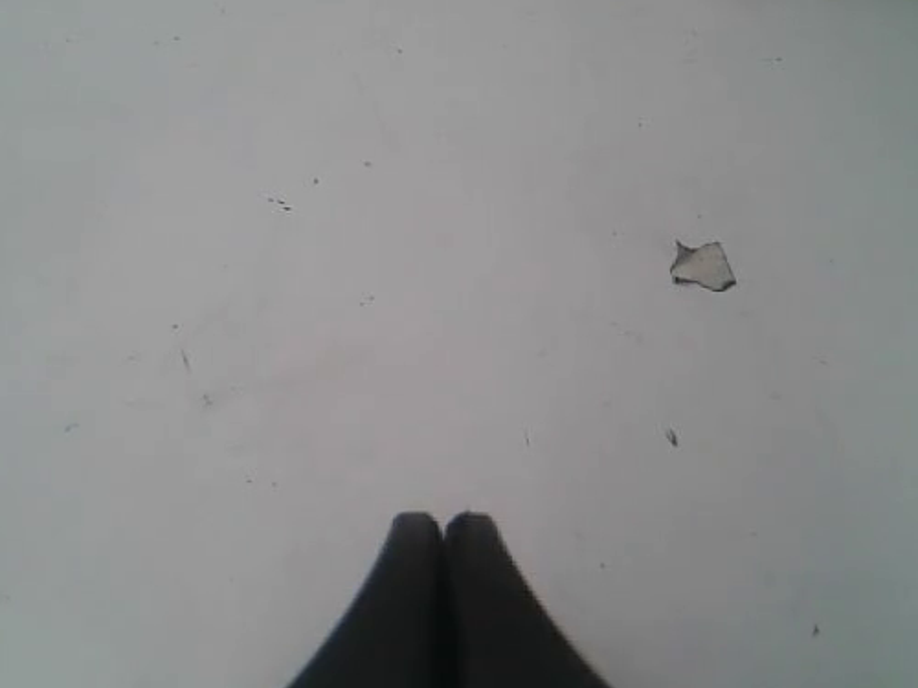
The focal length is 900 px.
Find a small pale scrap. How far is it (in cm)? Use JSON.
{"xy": [702, 266], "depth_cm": 29.5}
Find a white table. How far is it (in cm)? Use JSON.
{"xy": [212, 215], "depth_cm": 29.8}
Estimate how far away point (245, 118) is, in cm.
32.9
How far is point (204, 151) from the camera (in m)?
0.317
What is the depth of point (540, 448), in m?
0.250
